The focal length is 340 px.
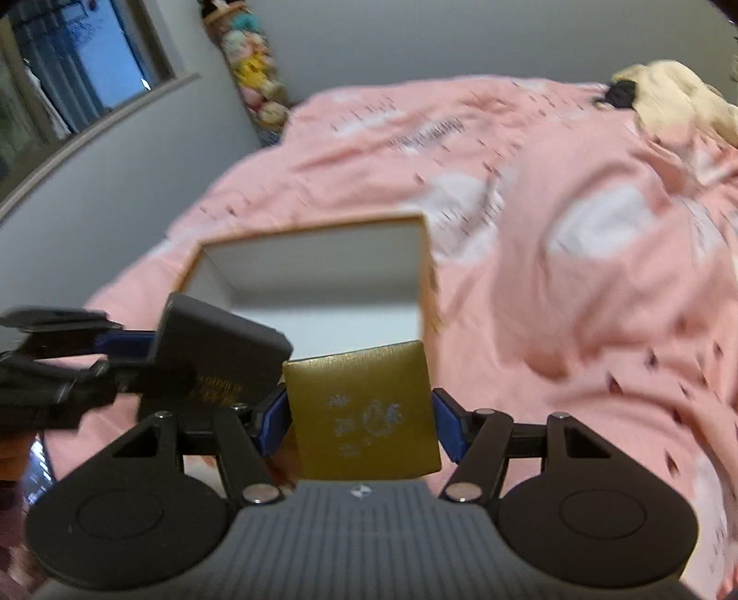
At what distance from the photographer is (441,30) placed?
1.338 m

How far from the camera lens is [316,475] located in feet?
0.380

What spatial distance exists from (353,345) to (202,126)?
177.1 cm

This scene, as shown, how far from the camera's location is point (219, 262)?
450mm

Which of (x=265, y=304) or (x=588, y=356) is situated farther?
(x=265, y=304)

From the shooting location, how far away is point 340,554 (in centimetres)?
4.0

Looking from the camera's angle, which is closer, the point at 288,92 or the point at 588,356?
the point at 588,356

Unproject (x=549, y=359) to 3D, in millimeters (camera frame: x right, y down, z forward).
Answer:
(163, 43, 271)

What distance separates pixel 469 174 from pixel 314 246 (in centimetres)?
26.5

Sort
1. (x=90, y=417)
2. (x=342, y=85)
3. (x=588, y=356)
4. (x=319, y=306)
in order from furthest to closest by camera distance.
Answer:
(x=342, y=85)
(x=319, y=306)
(x=90, y=417)
(x=588, y=356)

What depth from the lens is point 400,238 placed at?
1.220 feet

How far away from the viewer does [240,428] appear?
3.24 inches

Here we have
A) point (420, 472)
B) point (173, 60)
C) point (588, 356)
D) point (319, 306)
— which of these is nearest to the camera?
point (420, 472)

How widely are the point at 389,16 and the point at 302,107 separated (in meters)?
0.970

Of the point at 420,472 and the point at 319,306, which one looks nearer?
the point at 420,472

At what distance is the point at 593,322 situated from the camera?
230mm

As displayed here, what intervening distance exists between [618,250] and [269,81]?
6.929ft

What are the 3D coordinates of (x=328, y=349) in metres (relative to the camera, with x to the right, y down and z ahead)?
(-0.043, 0.047, 0.412)

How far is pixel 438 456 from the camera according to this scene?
0.398 ft

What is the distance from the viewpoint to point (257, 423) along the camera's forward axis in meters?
0.098

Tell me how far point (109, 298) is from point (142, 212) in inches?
46.43

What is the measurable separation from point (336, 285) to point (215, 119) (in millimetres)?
1772

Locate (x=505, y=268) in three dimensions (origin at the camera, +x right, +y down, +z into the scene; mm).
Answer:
(153, -45, 351)
